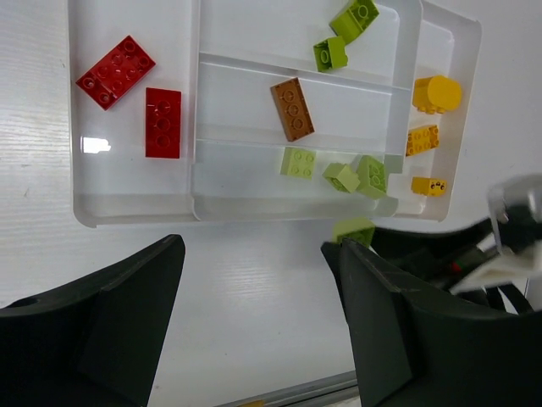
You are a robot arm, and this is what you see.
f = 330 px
Query: Does the square lime brick at pixel (298, 160) stretch wider than 2.1 centimetres?
[A] No
[B] Yes
Result: B
Query: Using depth, how far is the square lime brick at pixel (298, 160) from the yellow brick at pixel (432, 186)?
[A] 38.2 centimetres
[B] 134.2 centimetres
[C] 20.4 centimetres
[D] 71.6 centimetres
Result: C
